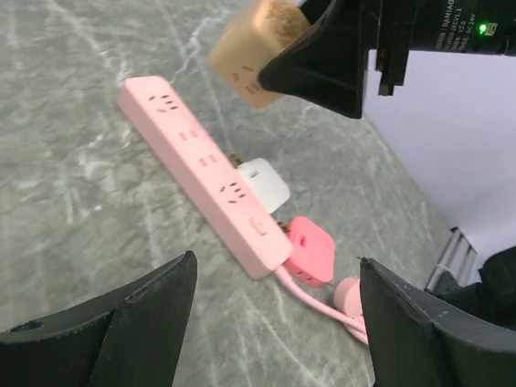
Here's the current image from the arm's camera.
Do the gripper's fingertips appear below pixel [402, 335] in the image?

no

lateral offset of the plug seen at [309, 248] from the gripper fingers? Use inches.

0.9 inches right

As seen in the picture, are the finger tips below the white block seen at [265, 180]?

yes

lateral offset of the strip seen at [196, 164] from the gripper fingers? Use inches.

2.9 inches left

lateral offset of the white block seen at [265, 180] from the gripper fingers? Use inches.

0.9 inches left

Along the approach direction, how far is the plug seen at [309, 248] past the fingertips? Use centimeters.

12.6 centimeters

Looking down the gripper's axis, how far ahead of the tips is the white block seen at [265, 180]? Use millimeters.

183 millimeters

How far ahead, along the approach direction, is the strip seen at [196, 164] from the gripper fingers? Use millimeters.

142 millimeters

